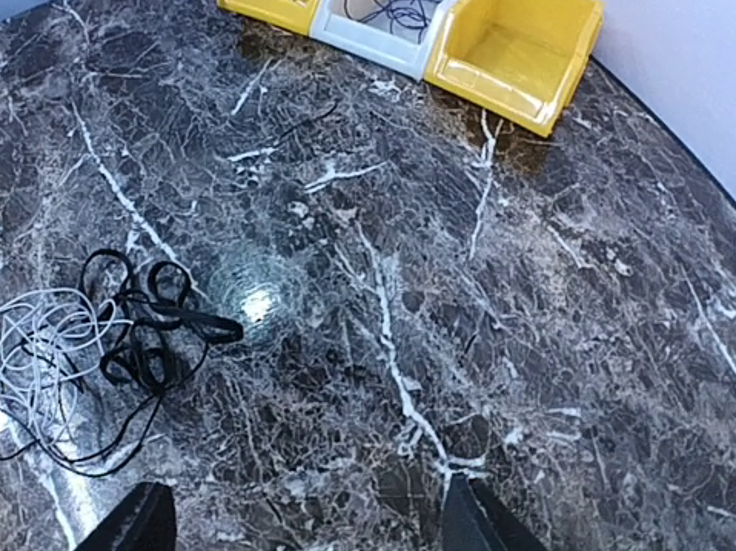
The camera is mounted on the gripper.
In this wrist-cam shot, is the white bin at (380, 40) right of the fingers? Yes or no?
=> Yes.
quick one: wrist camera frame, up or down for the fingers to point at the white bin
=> Up.
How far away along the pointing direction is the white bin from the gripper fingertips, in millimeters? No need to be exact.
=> 420 mm.
